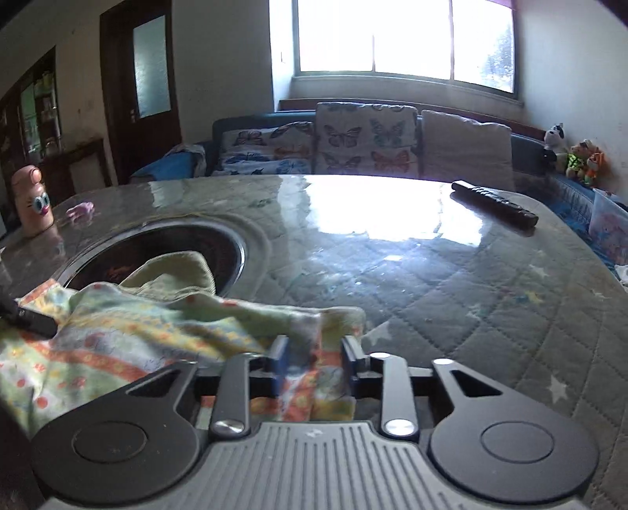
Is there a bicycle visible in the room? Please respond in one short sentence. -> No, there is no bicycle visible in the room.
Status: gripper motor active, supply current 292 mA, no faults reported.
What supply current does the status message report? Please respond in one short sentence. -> The reported supply current is 292 mA.
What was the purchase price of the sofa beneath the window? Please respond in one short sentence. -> The price of the sofa cannot be determined from the photo.
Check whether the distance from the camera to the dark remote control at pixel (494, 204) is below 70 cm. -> Yep.
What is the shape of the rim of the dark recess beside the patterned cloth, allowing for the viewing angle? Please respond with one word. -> Round
